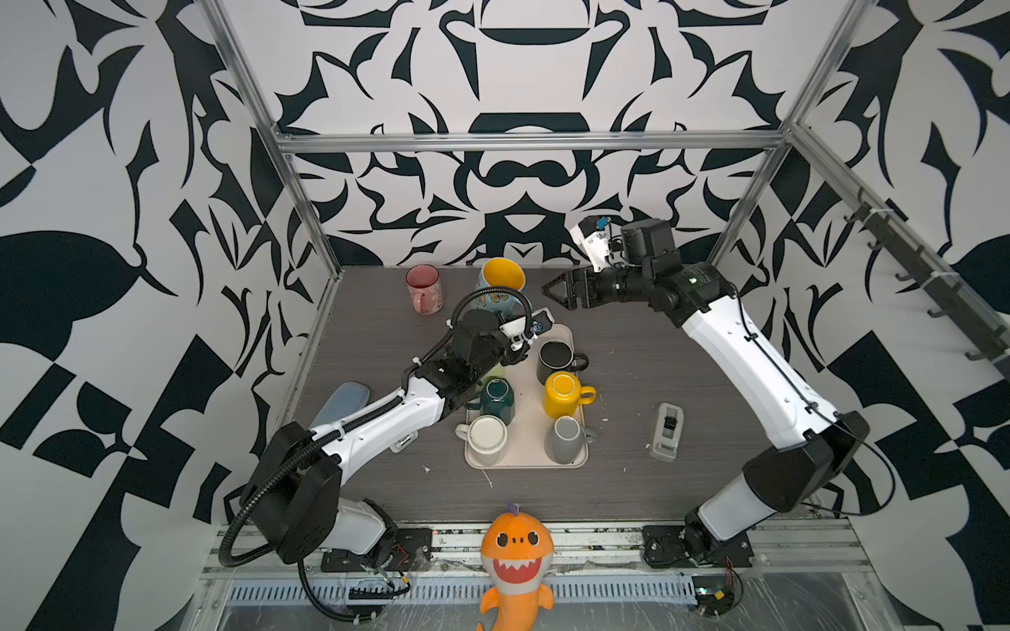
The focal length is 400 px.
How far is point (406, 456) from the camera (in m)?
0.875
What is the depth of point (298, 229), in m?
1.097
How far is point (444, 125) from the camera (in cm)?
93.9
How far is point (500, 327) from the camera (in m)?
0.720
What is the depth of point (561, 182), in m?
1.057
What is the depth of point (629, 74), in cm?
85.9
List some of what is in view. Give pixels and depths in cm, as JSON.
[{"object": "aluminium frame rail", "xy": [283, 142], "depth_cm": 94.3}, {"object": "white cream mug", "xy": [485, 436], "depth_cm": 81.9}, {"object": "black mug", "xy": [555, 356], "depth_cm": 92.4}, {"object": "dark green mug", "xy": [496, 397], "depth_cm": 83.8}, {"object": "yellow mug", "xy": [565, 395], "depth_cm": 85.9}, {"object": "grey mug", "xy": [564, 440], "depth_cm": 79.1}]
